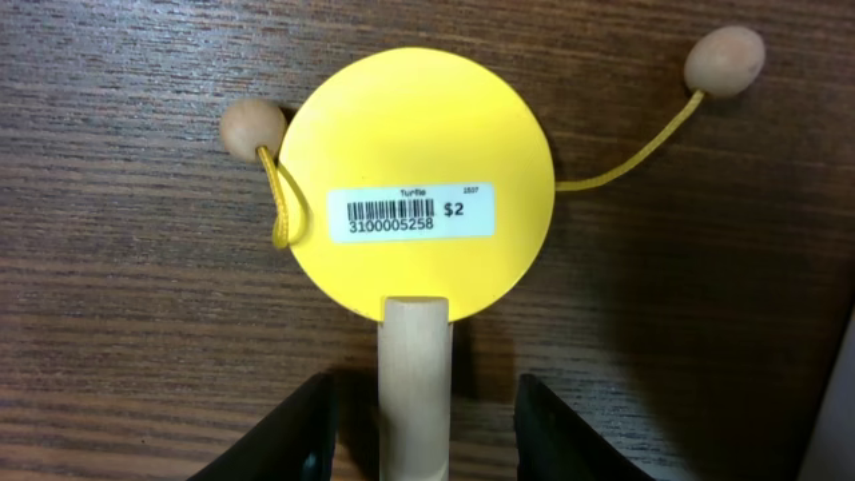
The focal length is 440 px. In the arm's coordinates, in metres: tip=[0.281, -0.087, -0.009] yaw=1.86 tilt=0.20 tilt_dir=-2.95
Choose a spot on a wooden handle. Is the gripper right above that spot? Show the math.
Wooden handle: pixel (414, 332)
Where the gripper would land: (424, 395)
Error right in the picture: about -0.002 m
Error up in the picture: about 0.021 m
Picture right, in the arm's axes = (cos(yaw), sin(yaw)) = (cos(1.86), sin(1.86)) = (-0.285, 0.958)
Picture up, in the arm's axes = (-sin(yaw), cos(yaw)) = (-0.958, -0.285)
Move = error right * picture right + error up * picture up = -0.002 * (-0.285, 0.958) + 0.021 * (-0.958, -0.285) = (-0.020, -0.008) m
Target = tip + move = (0.281, -0.087) + (-0.020, -0.008) = (0.261, -0.095) m
Distance to move = sqrt((-0.020)^2 + (-0.008)^2) = 0.022 m
Lined up (within 0.02 m)? 0.022 >= 0.02, so no
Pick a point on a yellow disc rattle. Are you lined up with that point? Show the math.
Yellow disc rattle: pixel (414, 186)
Where the gripper would land: (424, 395)
Error right in the picture: about -0.003 m
Error up in the picture: about 0.048 m
Picture right, in the arm's axes = (cos(yaw), sin(yaw)) = (cos(1.86), sin(1.86)) = (-0.285, 0.958)
Picture up, in the arm's axes = (-sin(yaw), cos(yaw)) = (-0.958, -0.285)
Move = error right * picture right + error up * picture up = -0.003 * (-0.285, 0.958) + 0.048 * (-0.958, -0.285) = (-0.045, -0.017) m
Target = tip + move = (0.281, -0.087) + (-0.045, -0.017) = (0.236, -0.104) m
Distance to move = sqrt((-0.045)^2 + (-0.017)^2) = 0.048 m
Lined up (within 0.02 m)? 0.048 >= 0.02, so no
